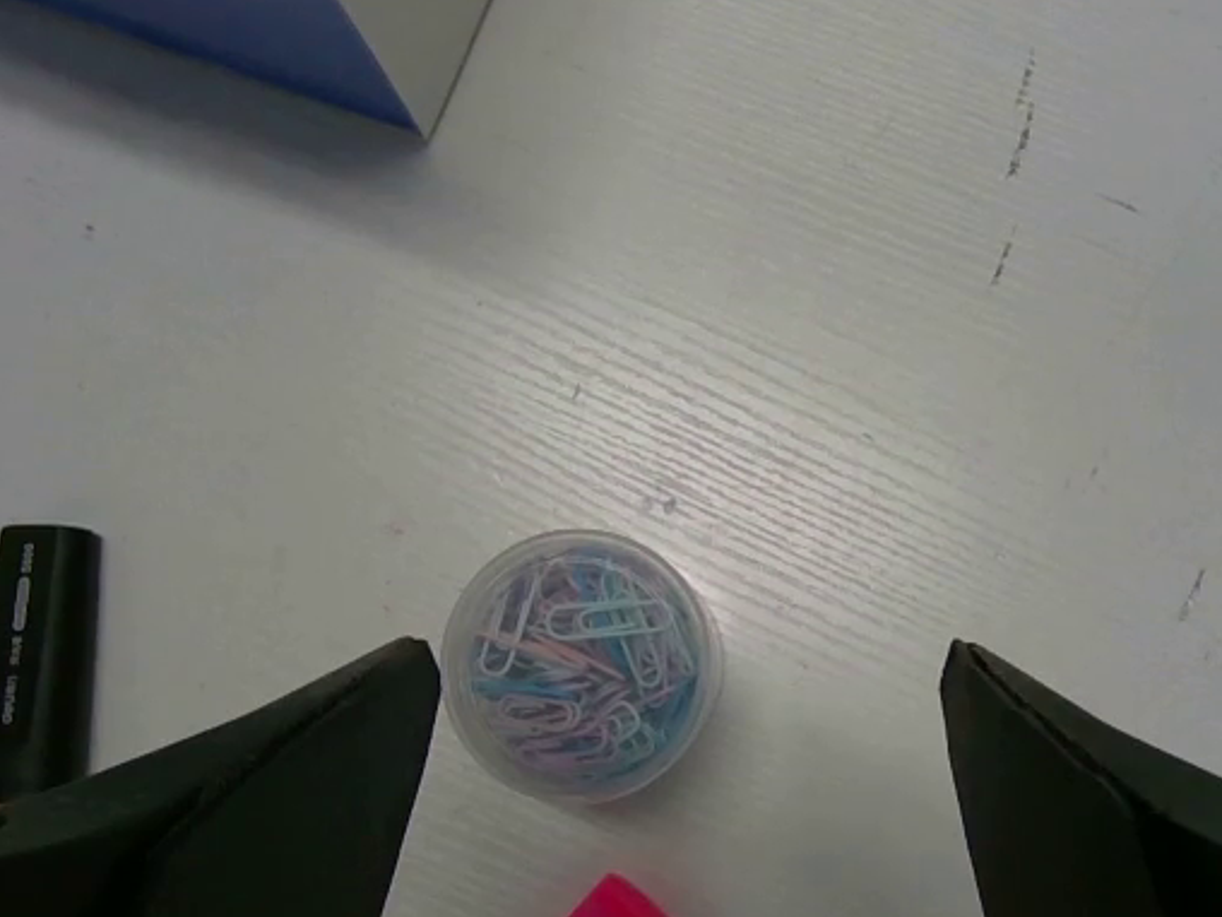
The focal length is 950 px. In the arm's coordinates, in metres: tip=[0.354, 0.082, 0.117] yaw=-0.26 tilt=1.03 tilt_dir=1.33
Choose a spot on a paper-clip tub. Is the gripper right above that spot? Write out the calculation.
Paper-clip tub: pixel (583, 667)
Where the gripper would land: (706, 675)
Gap right in the image ≈ -0.026 m
Gap up in the image ≈ 0.001 m
Image right, in the arm's axes = (cos(yaw), sin(yaw)) = (cos(-0.26), sin(-0.26)) = (0.966, -0.257)
Image up, in the arm's axes = (-sin(yaw), cos(yaw)) = (0.257, 0.966)
Move = gap right · image right + gap up · image up = -0.026 · (0.966, -0.257) + 0.001 · (0.257, 0.966) = (-0.025, 0.008) m
Target = tip + move = (0.354, 0.082) + (-0.025, 0.008) = (0.329, 0.090) m
Length of the move = √((-0.025)² + 0.008²) = 0.026 m
Lined up (within 0.02 m)? 0.026 ≥ 0.02, so no
